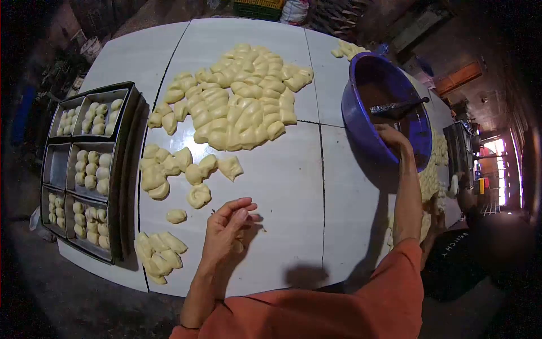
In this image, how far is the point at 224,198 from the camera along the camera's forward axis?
47.8cm

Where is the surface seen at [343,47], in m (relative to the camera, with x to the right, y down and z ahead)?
(0.325, -0.555, 0.583)

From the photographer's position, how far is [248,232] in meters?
0.395

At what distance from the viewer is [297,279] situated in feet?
1.313

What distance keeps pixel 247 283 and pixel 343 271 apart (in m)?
0.285

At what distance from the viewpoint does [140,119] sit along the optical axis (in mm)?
352

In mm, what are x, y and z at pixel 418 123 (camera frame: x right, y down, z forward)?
(582, -184, 481)

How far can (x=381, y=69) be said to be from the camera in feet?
1.725

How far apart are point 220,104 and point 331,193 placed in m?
0.388

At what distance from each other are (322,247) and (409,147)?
353 millimetres

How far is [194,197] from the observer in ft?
1.229

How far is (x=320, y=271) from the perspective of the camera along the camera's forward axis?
1.367 feet

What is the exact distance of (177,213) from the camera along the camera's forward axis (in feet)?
1.158

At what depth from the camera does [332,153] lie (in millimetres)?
488

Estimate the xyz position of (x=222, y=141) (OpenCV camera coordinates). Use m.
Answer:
(-0.120, -0.070, 0.410)

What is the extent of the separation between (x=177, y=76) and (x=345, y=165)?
57.5 centimetres

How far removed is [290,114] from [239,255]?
39.5 cm

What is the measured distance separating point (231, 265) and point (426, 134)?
2.570ft
